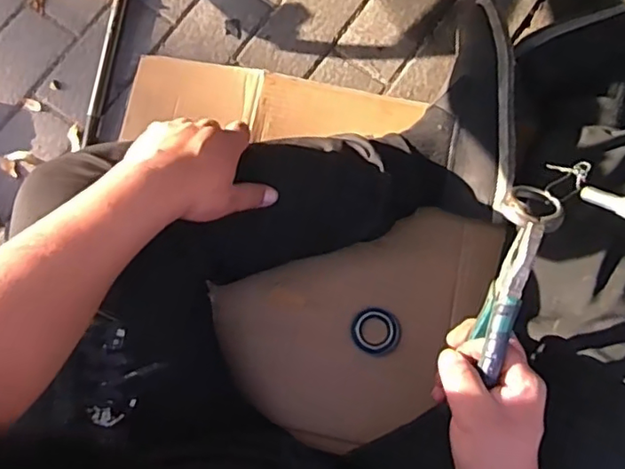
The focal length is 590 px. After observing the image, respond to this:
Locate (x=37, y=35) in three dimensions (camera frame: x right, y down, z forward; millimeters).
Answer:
(-387, -281, 829)

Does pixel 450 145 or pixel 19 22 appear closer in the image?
pixel 450 145

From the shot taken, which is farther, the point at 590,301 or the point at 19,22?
the point at 19,22

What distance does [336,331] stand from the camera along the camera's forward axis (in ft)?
2.355

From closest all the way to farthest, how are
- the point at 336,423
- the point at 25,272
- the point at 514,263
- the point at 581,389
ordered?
the point at 25,272
the point at 514,263
the point at 581,389
the point at 336,423

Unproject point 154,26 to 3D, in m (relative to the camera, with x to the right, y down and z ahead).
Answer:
(-0.222, -0.293, 0.829)

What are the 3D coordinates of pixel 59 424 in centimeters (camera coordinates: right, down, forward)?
(-22.0, 16.4, 51.1)

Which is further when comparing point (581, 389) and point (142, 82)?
point (142, 82)

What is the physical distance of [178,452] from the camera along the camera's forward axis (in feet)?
1.761

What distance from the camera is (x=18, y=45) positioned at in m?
0.828

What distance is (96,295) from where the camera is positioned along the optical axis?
484 millimetres

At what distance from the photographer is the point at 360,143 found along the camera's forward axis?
67.6cm

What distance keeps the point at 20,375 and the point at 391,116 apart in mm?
534

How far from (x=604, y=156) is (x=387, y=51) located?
317 mm

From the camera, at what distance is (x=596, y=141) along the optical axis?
2.216ft

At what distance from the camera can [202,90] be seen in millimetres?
800

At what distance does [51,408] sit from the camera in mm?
514

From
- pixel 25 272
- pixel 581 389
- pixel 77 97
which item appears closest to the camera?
pixel 25 272

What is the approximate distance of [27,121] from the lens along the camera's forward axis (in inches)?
31.69

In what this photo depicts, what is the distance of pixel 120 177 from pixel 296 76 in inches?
14.65

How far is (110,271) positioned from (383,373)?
0.374 m

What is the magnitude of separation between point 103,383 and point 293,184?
274mm

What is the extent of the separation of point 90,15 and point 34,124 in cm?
17.5
